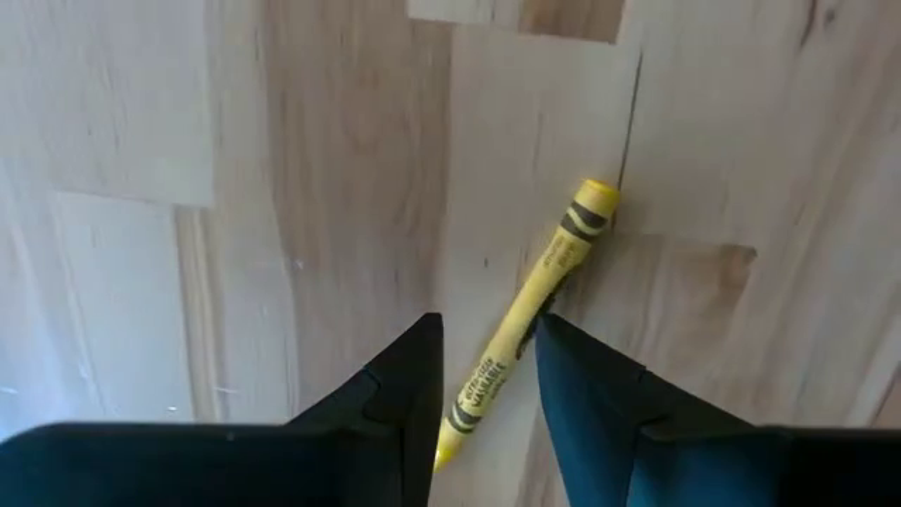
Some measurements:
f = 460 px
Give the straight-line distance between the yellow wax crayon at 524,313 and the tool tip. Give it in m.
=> About 0.009 m.
